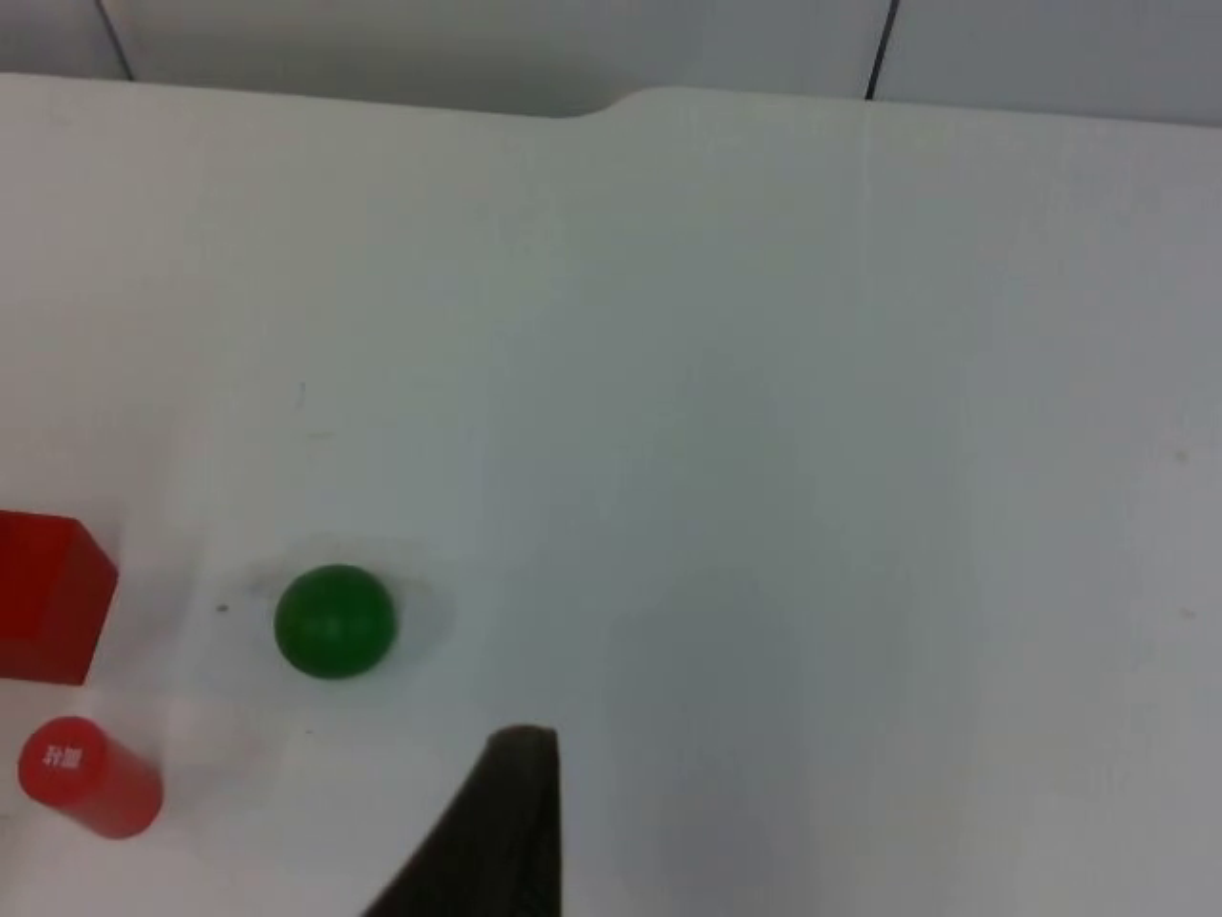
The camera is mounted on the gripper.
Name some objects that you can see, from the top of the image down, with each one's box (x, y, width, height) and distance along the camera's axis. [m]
red cube: [0, 510, 116, 174], 0.424 m
green ball: [275, 565, 122, 113], 0.430 m
red cylinder: [17, 716, 145, 123], 0.378 m

